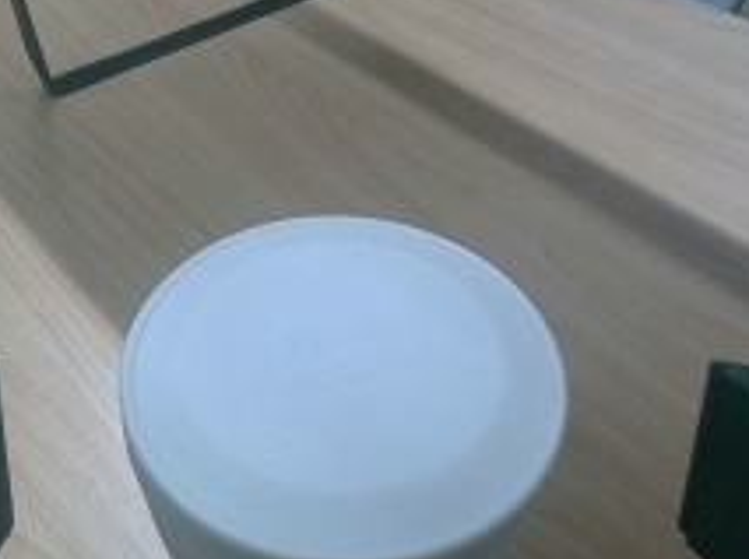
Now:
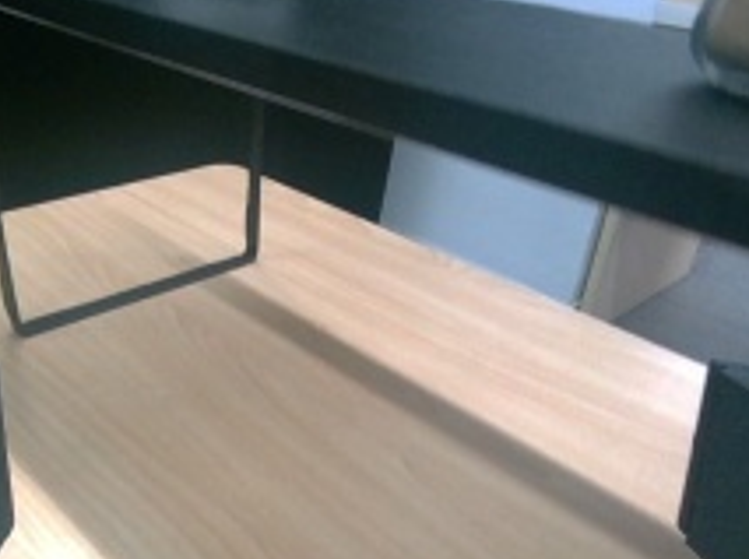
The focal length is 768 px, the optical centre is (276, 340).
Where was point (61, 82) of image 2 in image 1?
out of view
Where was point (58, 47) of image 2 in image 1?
out of view
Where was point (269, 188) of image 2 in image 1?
out of view
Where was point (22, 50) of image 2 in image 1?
out of view
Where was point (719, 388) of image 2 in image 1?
on the gripper
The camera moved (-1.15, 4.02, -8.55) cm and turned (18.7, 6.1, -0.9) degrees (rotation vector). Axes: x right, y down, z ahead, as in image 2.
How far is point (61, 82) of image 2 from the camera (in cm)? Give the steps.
In image 1: out of view, so can't triangulate
Depth by eye ~ 112.7 cm
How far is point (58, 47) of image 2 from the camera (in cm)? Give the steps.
In image 1: out of view, so can't triangulate
Depth by eye ~ 110.6 cm
